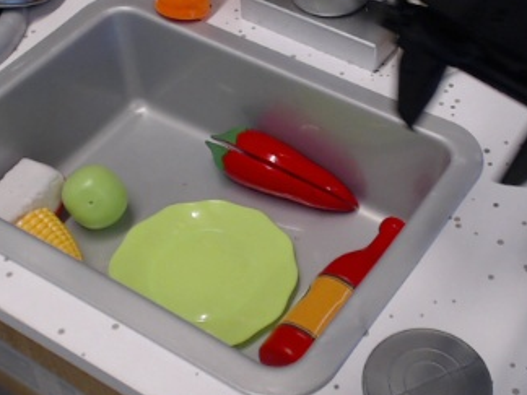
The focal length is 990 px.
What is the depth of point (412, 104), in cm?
40.6
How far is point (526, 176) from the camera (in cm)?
40.0
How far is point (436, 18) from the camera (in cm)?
37.9
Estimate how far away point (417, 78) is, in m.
0.39
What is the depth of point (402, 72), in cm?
39.4
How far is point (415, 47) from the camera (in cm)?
38.0
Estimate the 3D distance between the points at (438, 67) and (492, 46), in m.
0.05
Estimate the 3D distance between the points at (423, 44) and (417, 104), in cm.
3.8
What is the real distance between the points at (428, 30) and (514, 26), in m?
0.04
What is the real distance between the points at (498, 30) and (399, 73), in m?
0.05
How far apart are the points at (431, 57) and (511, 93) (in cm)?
3.4
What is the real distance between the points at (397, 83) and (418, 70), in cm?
1.6
